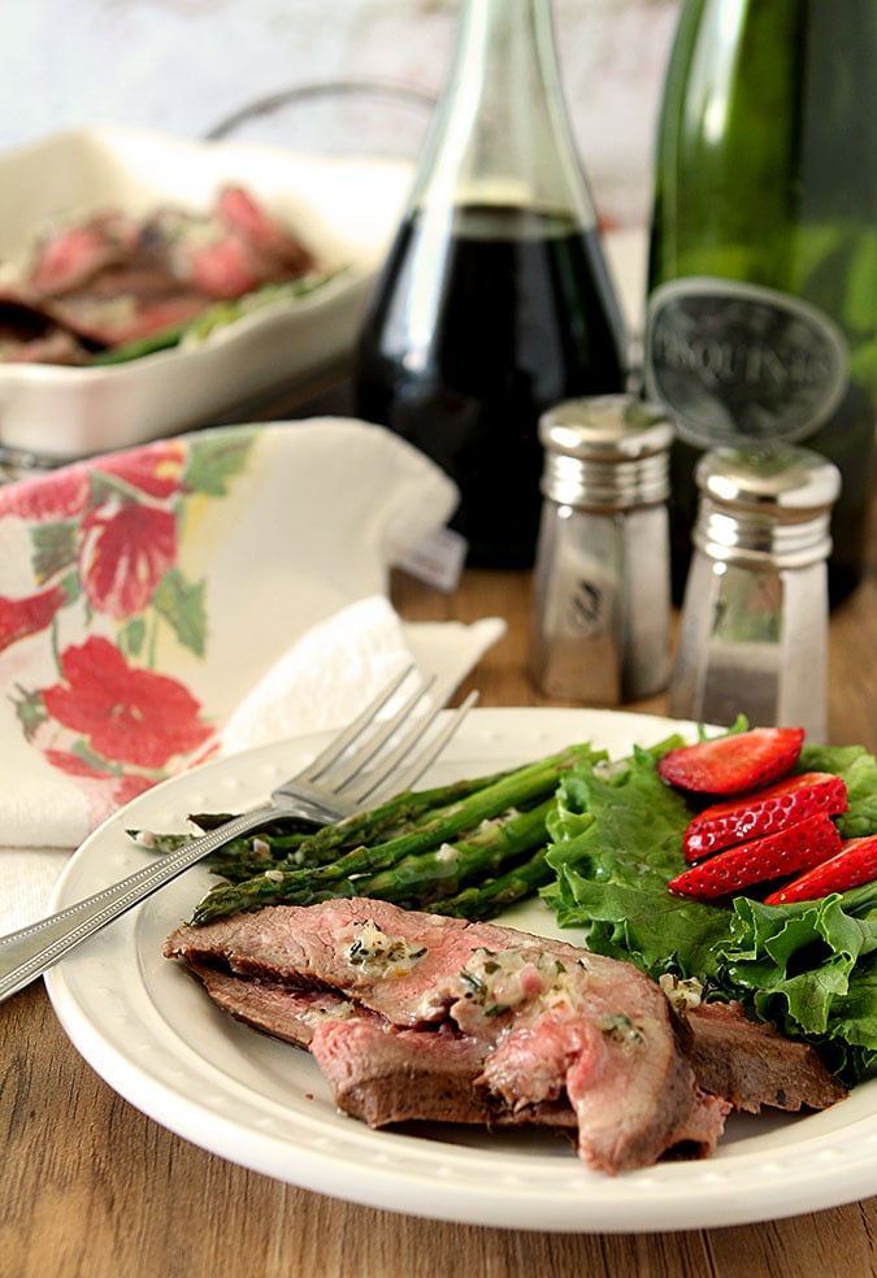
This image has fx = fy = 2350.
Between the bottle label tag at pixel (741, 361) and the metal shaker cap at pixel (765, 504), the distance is 4.6 inches.
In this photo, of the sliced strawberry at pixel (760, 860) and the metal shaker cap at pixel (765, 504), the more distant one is the metal shaker cap.
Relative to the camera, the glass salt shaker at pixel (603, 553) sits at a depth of 31.3 inches.
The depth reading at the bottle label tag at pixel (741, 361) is 32.9 inches.
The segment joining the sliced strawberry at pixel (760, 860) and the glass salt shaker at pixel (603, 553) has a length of 8.0 inches.
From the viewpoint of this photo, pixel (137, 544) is 31.3 inches away.
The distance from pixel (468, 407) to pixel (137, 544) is 5.9 inches.
